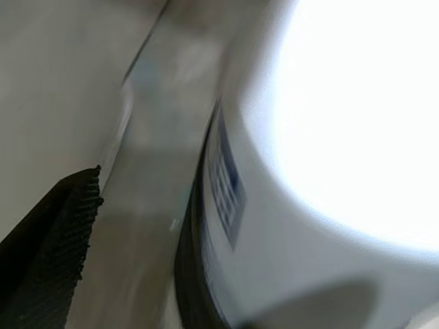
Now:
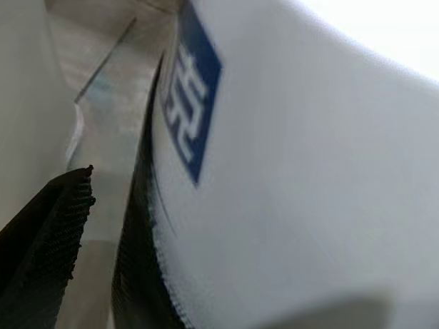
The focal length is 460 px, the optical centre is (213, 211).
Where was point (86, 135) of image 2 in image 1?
[135, 115]
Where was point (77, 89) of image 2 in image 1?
[123, 70]
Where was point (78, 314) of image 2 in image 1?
[137, 277]
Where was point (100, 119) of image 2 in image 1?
[146, 98]
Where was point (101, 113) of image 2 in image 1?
[147, 91]
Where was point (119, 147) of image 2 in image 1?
[165, 124]
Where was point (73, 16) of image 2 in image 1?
out of view
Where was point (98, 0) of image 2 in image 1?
out of view
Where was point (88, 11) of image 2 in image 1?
out of view
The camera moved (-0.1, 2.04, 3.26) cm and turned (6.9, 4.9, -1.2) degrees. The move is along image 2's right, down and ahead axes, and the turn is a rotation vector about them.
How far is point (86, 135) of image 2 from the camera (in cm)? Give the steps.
Match in image 1: (135, 115)
Lens distortion: small
Without the rotation = (135, 115) rotated by (-6.9, -4.9, 1.2) degrees = (97, 168)
Disparity in y = 168 − 135 = 33 px
Pixels from centre = 168 − 211 = -43 px
Depth = (focal length × move down − pixels from centre × move ahead) ÷ disparity = (460 × 2.04 − (-43) × 3.26) ÷ 33 = (938.4 − (-140.18)) ÷ 33 = 1078.58 ÷ 33 = 32.7 cm
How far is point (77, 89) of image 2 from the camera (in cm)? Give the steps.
Match in image 1: (123, 70)
Lens distortion: small
Without the rotation = (123, 70) rotated by (-6.9, -4.9, 1.2) degrees = (87, 124)
Disparity in y = 124 − 89 = 35 px
Pixels from centre = 124 − 211 = -87 px
Depth = (focal length × move down − pixels from centre × move ahead) ÷ disparity = (460 × 2.04 − (-87) × 3.26) ÷ 35 = (938.4 − (-283.62)) ÷ 35 = 1222.02 ÷ 35 = 34.9 cm
